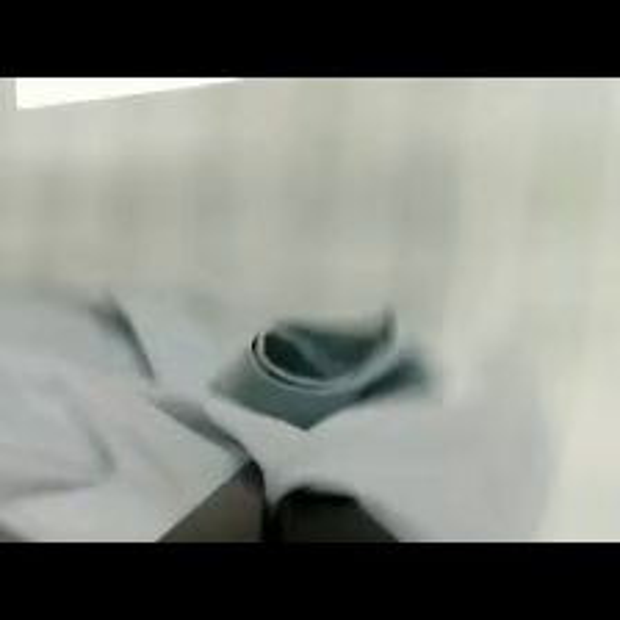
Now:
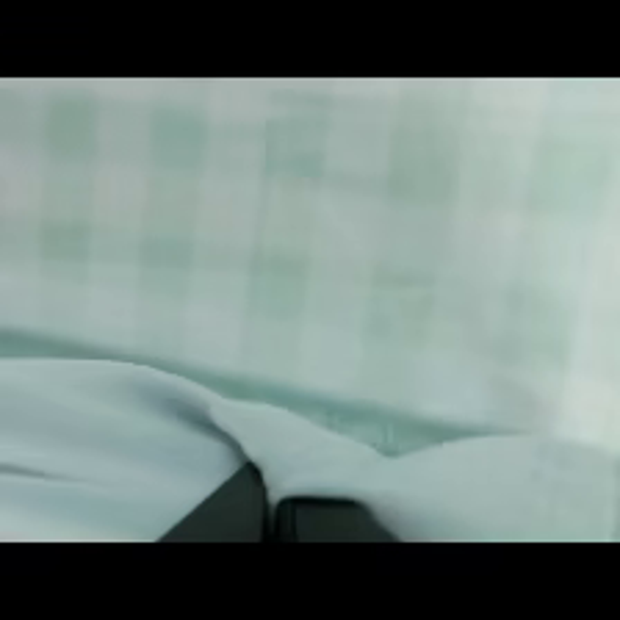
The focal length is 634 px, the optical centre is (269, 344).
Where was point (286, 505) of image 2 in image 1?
on the gripper
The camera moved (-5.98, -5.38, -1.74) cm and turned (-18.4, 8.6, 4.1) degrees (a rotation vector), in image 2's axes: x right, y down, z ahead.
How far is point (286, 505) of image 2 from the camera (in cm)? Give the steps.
Same point in image 1: it moves with the camera, so can't triangulate
Estimated depth ≈ 16.1 cm
